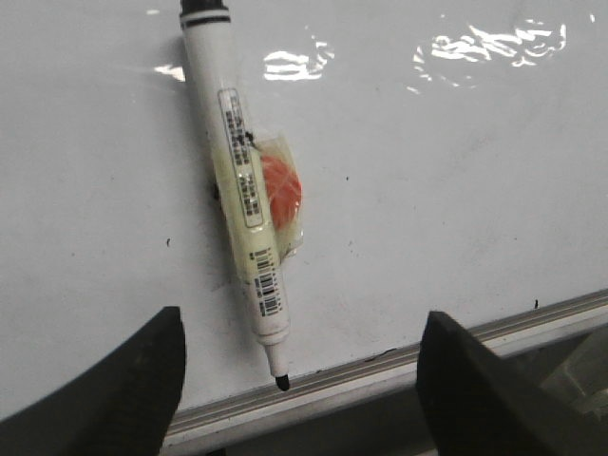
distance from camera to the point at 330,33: 17 cm
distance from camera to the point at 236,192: 15 cm
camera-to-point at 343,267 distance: 20 cm
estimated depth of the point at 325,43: 17 cm
